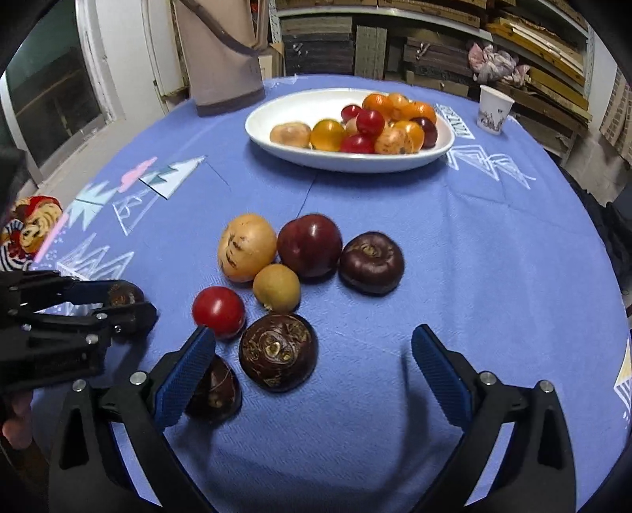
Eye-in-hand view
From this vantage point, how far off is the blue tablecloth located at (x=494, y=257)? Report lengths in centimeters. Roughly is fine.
It's 16 cm away.
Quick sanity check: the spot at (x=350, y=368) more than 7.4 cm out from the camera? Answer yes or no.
Yes
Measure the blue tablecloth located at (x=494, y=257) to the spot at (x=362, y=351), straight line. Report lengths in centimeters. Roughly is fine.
Approximately 14 cm.
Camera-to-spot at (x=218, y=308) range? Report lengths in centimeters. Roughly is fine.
It's 13 cm away.
